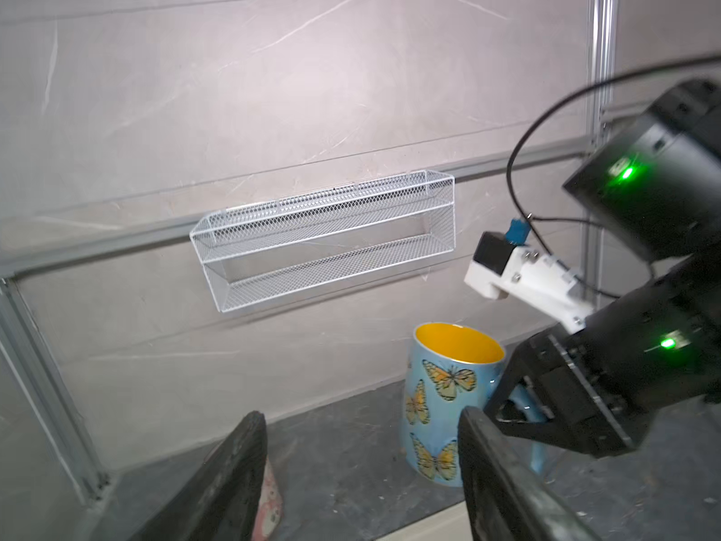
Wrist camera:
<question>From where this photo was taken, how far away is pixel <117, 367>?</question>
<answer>Roughly 23.4 in</answer>
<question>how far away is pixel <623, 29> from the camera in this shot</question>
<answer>Roughly 24.1 in</answer>
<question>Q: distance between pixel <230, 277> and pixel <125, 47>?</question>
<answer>Roughly 15.1 in</answer>
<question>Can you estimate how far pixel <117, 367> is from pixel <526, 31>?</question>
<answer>Roughly 40.7 in</answer>
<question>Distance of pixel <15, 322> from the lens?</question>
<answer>Roughly 20.5 in</answer>
